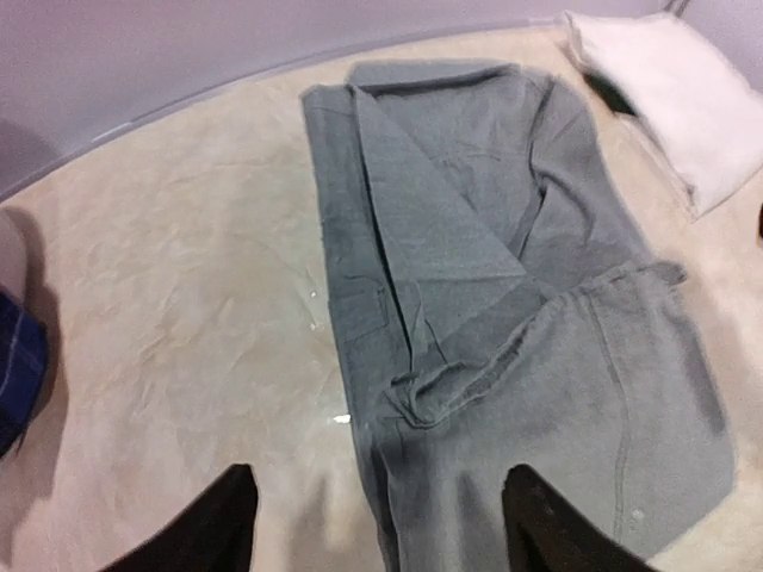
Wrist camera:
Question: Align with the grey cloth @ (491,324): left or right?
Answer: Right.

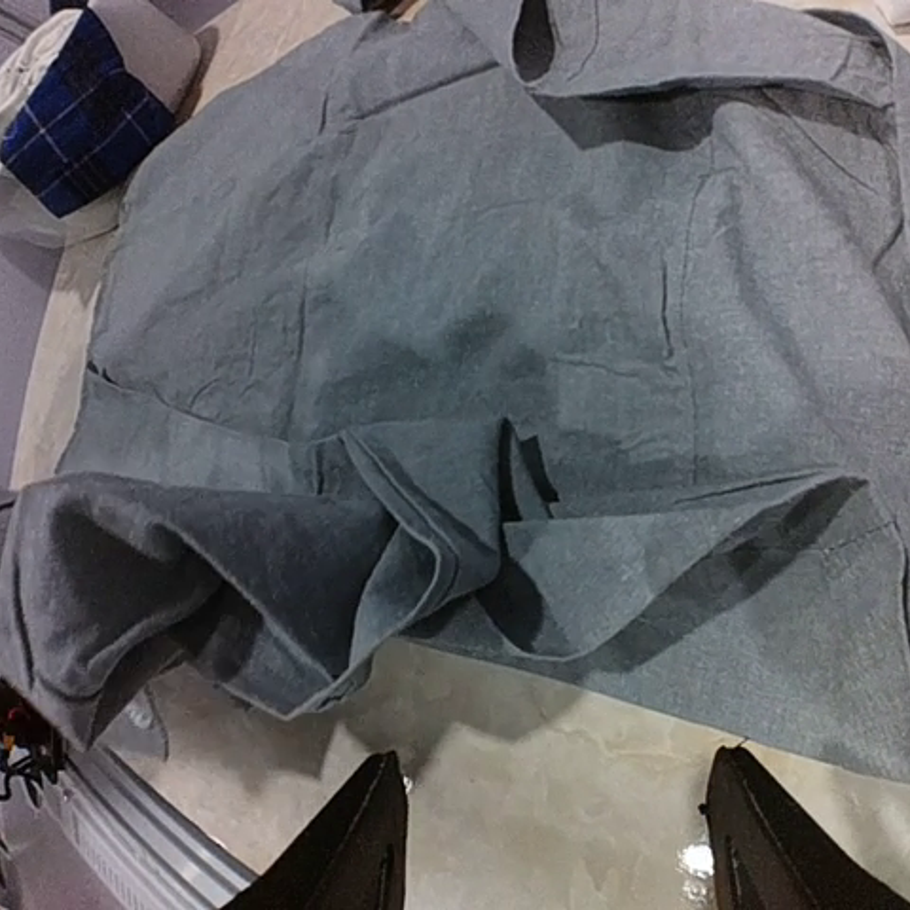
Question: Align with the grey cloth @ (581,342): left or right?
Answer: Right.

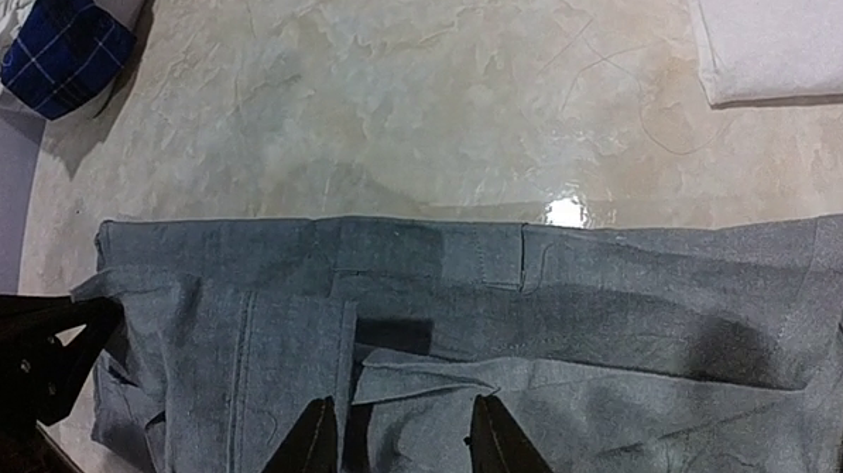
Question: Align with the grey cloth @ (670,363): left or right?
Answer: Right.

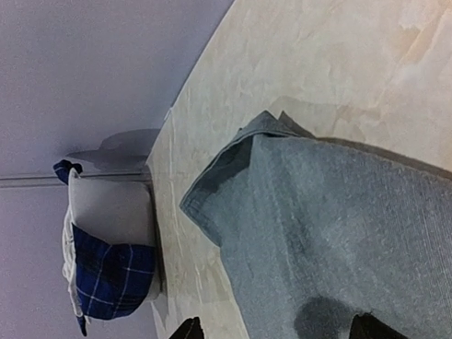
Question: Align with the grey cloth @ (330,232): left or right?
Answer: Right.

